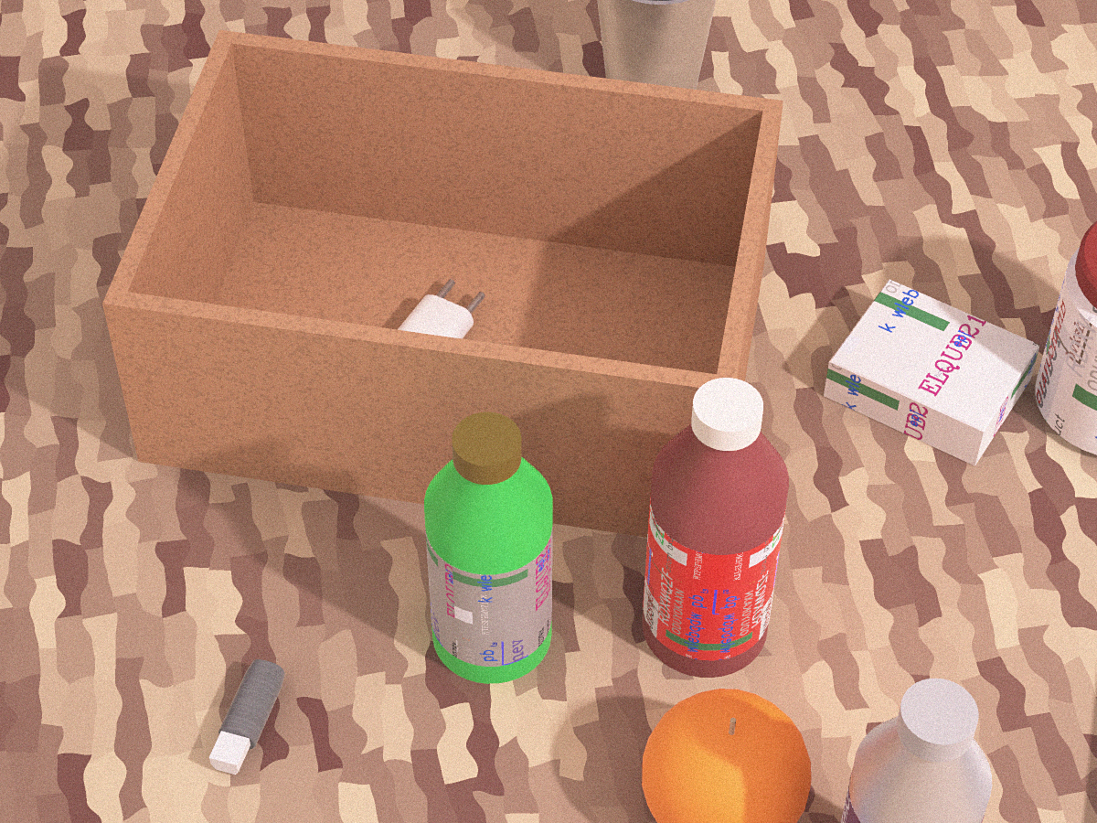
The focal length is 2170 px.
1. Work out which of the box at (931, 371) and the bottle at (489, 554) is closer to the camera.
The bottle.
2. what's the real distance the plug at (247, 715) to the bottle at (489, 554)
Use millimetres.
146 mm.
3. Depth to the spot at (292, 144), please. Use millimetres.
1190 mm.
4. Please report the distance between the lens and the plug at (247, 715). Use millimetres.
999 mm.
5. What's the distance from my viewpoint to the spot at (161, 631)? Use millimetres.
1047 mm.
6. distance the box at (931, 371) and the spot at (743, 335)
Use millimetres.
151 mm.
